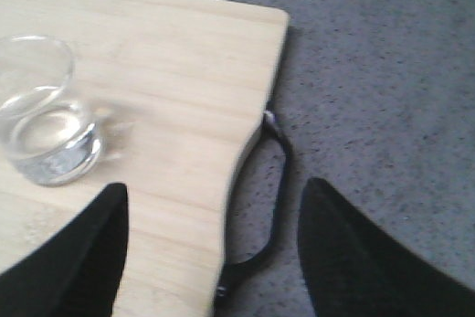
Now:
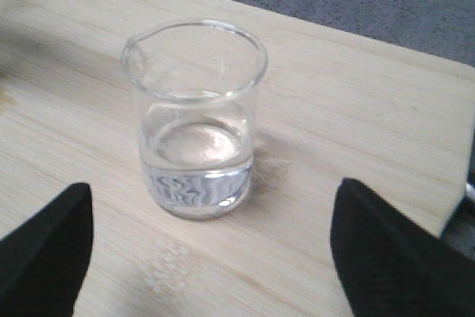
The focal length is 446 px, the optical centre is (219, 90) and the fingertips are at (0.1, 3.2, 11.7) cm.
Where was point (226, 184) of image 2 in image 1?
[79, 153]
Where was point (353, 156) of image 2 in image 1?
[182, 108]
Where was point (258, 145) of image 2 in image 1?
[108, 115]
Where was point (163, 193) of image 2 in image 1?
[31, 173]
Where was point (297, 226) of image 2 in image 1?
[138, 173]
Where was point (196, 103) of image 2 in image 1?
[30, 108]
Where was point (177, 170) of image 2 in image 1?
[37, 156]
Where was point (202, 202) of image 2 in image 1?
[62, 171]
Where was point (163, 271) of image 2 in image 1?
[37, 228]
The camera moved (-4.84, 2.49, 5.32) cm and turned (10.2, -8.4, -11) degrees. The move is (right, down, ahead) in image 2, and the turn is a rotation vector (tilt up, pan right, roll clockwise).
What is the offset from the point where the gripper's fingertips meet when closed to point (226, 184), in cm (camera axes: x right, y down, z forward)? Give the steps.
Same point in image 1: (79, 153)
Lens distortion: small
With the camera's turn undone = (79, 153) rotated by (-10.2, 8.4, 11) degrees = (127, 210)
Disparity in x = 127 − 226 = -99 px
Pixels from centre = 127 − 219 = -92 px
Depth = (focal length × move right − pixels from centre × move ahead) ÷ disparity = (446 × (-4.84) − (-92) × 5.32) ÷ (-99) = (-2158.64 − (-489.44)) ÷ (-99) = -1669.2 ÷ (-99) = 16.9 cm
Right of the camera = (x − centre x) × depth ÷ focal length = (226 − 219) × 16.9 ÷ 446 = 0.3 cm
Down from the camera = (y − centre y) × depth ÷ focal length = (184 − 90) × 16.9 ÷ 446 = 3.6 cm
From the fingertips = (right, down, depth) − fingertips = (0.3, 3.6, 16.9) − (0.1, 3.2, 11.7) = (0.2, 0.4, 5.2) cm
Between the fingers? no
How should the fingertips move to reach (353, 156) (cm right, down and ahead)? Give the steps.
Same point in image 1: (182, 108)
Lens distortion: small
With the camera's turn undone = (182, 108) rotated by (-10.2, 8.4, 11) degrees = (237, 187)
Disparity in x = 237 − 353 = -116 px
Pixels from centre = 237 − 219 = 18 px
Depth = (focal length × move right − pixels from centre × move ahead) ÷ disparity = (446 × (-4.84) − 18 × 5.32) ÷ (-116) = (-2158.64 − 95.76) ÷ (-116) = -2254.4 ÷ (-116) = 19.4 cm
Right of the camera = (x − centre x) × depth ÷ focal length = (353 − 219) × 19.4 ÷ 446 = 5.8 cm
Down from the camera = (y − centre y) × depth ÷ focal length = (156 − 90) × 19.4 ÷ 446 = 2.9 cm
From the fingertips = (right, down, depth) − fingertips = (5.8, 2.9, 19.4) − (0.1, 3.2, 11.7) = (5.7, -0.3, 7.7) cm
Between the fingers? no
